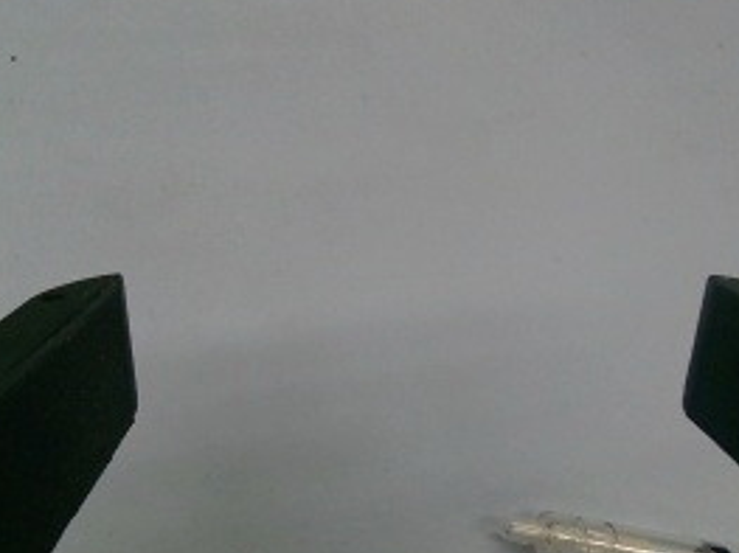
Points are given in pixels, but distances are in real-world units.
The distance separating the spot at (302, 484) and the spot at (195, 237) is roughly 0.09 m.
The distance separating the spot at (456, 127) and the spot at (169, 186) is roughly 0.12 m.
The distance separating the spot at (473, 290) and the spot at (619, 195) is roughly 0.09 m.
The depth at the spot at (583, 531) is 0.17 m.
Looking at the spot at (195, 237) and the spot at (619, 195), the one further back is the spot at (619, 195).
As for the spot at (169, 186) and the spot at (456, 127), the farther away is the spot at (456, 127).
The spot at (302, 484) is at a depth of 0.16 m.
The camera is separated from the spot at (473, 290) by 0.21 m.
